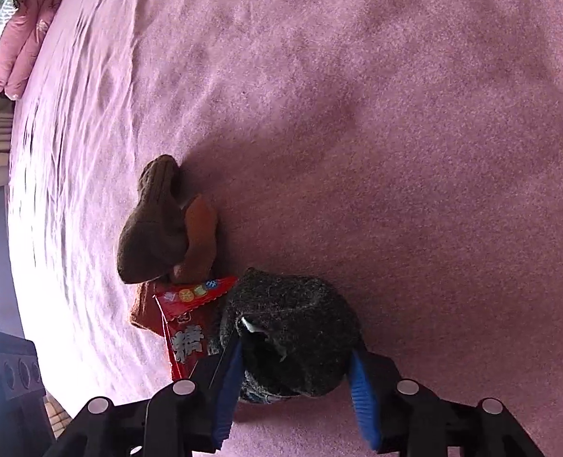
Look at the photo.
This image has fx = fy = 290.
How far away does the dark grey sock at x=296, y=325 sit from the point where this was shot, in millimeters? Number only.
100
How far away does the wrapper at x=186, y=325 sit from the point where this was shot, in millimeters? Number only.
135
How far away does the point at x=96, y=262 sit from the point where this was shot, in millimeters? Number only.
282
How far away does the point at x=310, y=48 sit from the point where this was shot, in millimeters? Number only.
136
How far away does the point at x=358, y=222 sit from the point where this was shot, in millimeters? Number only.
128
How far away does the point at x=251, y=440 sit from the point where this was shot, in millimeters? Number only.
169
